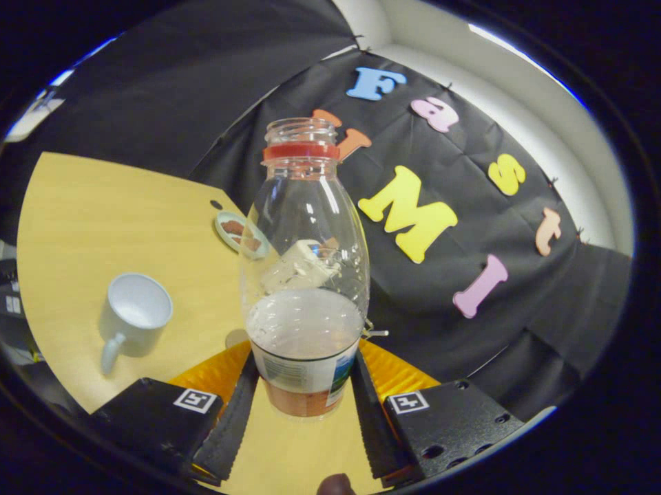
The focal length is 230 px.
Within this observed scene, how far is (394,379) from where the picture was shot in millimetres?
88

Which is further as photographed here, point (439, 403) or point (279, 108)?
point (279, 108)

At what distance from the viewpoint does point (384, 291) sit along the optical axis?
32.08 inches

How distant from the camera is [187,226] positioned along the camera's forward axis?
54.6 centimetres

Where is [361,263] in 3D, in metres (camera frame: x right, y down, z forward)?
(0.014, 0.008, 0.098)

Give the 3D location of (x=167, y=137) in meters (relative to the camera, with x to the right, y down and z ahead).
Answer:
(-0.731, -0.608, 0.723)

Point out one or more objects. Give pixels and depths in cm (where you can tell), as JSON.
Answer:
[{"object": "table", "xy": [85, 206]}, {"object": "bottle", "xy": [306, 275], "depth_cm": 8.5}]

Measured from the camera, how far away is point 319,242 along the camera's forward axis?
85mm

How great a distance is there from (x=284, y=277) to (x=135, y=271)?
0.404 metres

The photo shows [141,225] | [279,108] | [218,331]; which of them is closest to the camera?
[218,331]

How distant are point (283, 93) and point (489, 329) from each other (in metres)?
1.679

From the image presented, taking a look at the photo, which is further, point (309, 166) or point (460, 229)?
point (460, 229)

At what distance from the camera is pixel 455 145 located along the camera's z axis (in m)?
0.839

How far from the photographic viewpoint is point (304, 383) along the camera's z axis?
9.5 centimetres

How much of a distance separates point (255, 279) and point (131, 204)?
2.032 ft

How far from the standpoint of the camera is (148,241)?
1.260 feet

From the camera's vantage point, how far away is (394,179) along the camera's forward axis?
855mm

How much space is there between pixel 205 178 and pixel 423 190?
1.028 m
